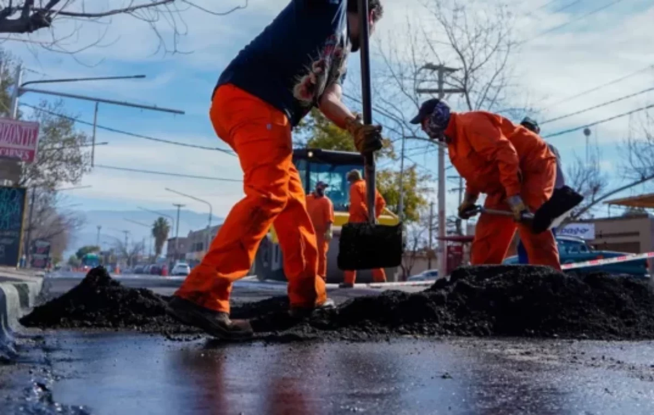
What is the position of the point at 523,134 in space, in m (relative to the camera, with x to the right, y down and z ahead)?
(1.44, -0.53, 5.78)

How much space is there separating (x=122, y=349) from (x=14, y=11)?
12.0 ft

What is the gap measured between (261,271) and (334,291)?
946 cm

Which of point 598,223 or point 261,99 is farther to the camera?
point 598,223

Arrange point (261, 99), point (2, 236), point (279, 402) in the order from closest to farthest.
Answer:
point (279, 402)
point (261, 99)
point (2, 236)

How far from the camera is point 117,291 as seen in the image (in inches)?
177

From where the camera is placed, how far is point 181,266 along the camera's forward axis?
64.5 meters

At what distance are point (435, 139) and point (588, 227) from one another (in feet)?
107

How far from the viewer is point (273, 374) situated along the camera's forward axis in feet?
8.17

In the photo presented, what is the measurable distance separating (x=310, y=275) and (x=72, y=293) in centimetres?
143

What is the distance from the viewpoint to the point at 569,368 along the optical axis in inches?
106

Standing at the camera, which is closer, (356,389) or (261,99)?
(356,389)

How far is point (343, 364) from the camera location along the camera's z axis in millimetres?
2730

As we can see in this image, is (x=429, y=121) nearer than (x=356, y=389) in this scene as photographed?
No

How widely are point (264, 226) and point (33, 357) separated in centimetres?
115

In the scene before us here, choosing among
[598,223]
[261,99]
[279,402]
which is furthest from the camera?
[598,223]

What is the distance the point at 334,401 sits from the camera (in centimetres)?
204

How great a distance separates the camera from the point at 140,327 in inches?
160

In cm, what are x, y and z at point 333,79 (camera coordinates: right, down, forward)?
(4, -67, 413)

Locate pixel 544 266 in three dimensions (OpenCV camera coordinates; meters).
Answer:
(1.24, 0.34, 4.48)

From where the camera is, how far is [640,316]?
4.30m

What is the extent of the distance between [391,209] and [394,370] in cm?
3551

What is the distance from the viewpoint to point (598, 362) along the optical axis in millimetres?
2893
